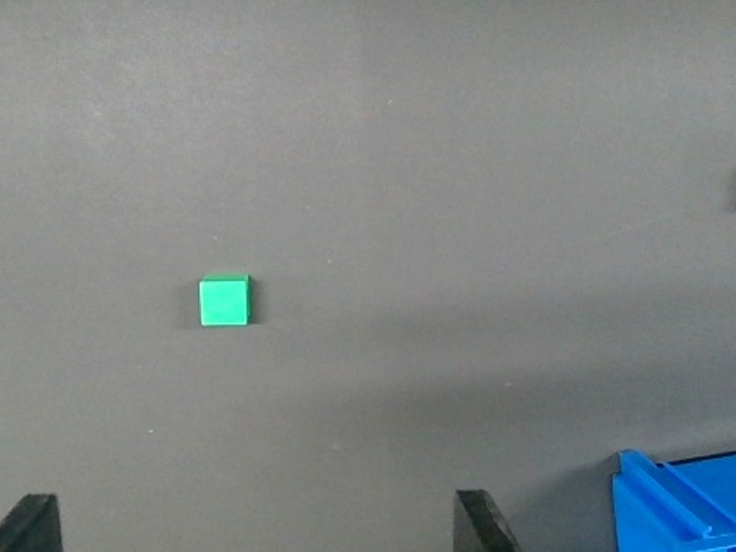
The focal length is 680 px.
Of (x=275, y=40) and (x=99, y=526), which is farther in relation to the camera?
(x=99, y=526)

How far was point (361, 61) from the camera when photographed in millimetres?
534

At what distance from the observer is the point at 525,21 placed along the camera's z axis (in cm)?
54.3

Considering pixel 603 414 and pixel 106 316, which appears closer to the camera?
pixel 106 316

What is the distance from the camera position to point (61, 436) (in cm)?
55.4

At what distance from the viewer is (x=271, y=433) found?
57.3 centimetres

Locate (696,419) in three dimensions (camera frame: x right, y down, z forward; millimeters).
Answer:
(284, 125, 610)

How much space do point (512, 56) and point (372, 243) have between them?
0.606ft

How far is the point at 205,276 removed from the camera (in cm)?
54.7

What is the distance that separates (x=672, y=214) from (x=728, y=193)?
0.158 ft

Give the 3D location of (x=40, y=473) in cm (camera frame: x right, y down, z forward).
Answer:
(-28.4, 17.1, 55.6)

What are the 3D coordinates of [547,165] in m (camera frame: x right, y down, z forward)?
(0.144, -0.089, 0.563)

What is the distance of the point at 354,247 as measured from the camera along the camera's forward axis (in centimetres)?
55.6

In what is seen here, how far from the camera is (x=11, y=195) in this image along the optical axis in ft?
1.705

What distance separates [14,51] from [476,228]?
39.5 centimetres

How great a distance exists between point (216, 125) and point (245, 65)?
5.3 cm

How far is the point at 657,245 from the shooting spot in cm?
58.3

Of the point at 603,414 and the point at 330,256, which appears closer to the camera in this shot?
the point at 330,256

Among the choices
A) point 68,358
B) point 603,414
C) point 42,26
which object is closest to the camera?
point 42,26

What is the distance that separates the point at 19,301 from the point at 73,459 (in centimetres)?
14.4

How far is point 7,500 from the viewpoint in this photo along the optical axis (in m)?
0.556

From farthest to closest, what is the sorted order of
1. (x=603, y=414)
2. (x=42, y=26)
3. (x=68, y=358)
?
1. (x=603, y=414)
2. (x=68, y=358)
3. (x=42, y=26)

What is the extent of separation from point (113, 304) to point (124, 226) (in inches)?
2.60
